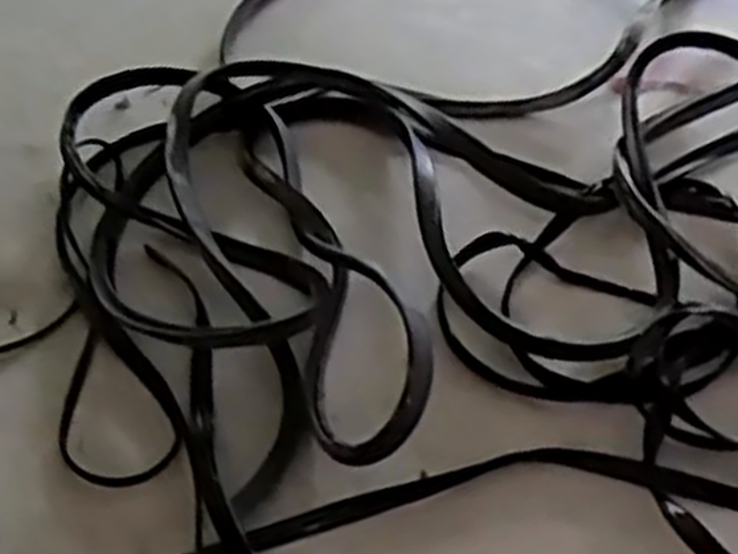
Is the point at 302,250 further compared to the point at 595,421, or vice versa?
the point at 302,250

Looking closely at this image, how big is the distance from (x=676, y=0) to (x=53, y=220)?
939mm

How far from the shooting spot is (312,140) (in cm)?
134.9

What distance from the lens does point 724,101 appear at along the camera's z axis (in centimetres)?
139.2

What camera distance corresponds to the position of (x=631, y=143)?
133.6 centimetres

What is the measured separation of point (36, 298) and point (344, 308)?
12.94 inches

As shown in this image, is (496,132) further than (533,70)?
No

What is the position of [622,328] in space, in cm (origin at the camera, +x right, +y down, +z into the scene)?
(25.6, 5.2, 107.2)

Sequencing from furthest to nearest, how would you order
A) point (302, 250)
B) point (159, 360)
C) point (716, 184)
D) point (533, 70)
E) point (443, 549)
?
point (533, 70), point (716, 184), point (302, 250), point (159, 360), point (443, 549)

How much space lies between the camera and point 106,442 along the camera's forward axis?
0.995 metres

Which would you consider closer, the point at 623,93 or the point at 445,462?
the point at 445,462

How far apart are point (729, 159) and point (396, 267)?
1.546 ft

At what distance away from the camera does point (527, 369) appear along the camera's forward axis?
41.47 inches

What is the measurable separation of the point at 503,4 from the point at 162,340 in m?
0.821

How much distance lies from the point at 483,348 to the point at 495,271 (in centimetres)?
11.7

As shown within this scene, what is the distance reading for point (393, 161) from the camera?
1.313 metres

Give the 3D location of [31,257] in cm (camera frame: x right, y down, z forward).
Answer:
(-37.7, -2.2, 115.6)

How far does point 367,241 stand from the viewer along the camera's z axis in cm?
120.4

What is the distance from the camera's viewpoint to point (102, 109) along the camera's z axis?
1.345 m

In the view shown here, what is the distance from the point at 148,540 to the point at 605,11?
1054mm

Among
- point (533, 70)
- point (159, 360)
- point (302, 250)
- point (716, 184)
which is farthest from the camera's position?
point (533, 70)

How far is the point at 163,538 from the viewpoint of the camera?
0.923m

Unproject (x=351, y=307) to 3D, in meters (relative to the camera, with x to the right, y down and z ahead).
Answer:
(-0.019, 0.032, 1.088)
